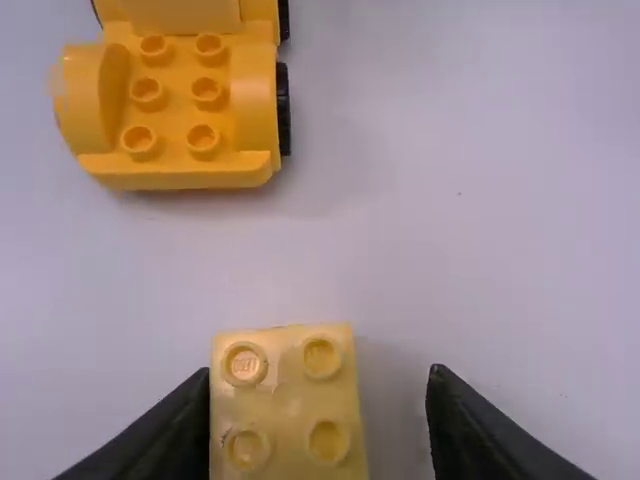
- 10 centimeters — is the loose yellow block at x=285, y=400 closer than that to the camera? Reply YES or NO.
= YES
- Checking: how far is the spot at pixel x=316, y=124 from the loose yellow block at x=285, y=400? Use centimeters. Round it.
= 9
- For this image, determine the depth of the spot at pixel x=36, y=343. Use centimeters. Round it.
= 10
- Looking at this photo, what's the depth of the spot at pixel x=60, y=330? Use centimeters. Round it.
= 11
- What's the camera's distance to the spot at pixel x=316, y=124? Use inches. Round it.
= 5
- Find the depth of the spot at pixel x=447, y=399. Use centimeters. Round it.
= 8
